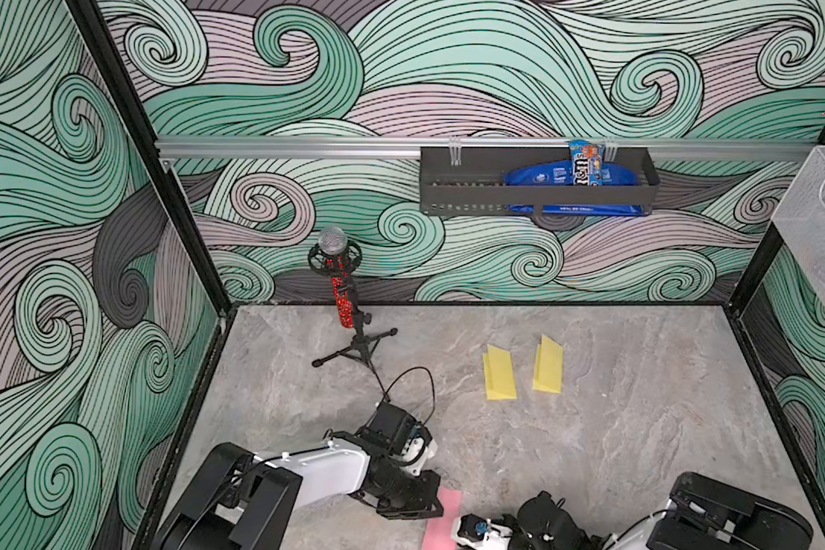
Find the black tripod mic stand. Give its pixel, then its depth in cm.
(341, 257), 97.7 cm
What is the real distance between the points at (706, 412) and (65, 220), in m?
1.131
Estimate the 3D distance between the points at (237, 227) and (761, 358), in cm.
116.7
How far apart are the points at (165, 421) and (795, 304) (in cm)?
125.8
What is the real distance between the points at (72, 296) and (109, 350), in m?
0.115
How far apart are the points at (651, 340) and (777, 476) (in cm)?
35.2
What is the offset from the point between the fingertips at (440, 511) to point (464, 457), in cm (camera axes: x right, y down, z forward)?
4.3, -7.6, 7.3
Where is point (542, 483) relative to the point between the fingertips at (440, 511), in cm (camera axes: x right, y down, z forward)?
17.9, -3.7, 4.4
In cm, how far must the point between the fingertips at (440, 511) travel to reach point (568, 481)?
23.3
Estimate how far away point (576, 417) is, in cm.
104.6
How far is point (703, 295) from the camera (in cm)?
126.5
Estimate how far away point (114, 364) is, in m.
0.890
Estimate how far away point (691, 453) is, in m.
0.991
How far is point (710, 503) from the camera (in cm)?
52.5
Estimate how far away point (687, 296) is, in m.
1.270
